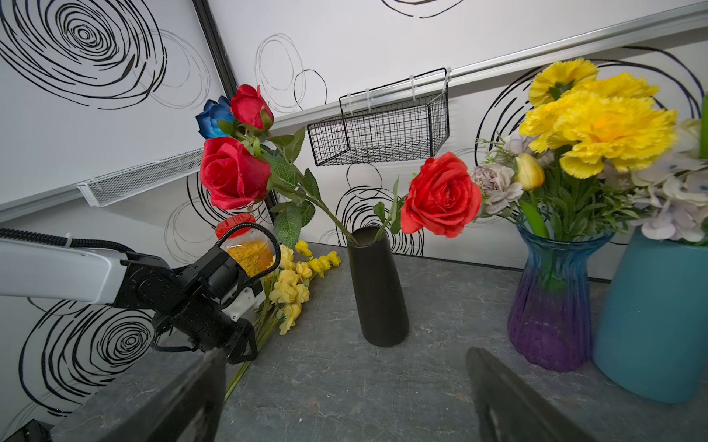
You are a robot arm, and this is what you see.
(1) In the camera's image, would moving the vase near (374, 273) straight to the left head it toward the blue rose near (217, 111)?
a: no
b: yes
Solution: b
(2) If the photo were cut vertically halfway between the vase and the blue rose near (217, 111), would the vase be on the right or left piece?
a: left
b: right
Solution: b
